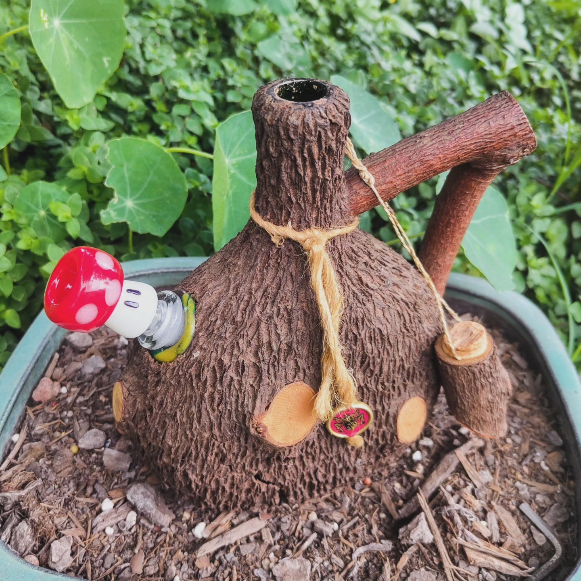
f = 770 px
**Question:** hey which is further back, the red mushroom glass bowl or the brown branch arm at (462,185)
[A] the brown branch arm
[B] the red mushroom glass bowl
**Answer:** A

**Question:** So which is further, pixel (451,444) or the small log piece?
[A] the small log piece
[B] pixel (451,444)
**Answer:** B

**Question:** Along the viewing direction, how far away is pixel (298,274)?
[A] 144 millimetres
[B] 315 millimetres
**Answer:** B

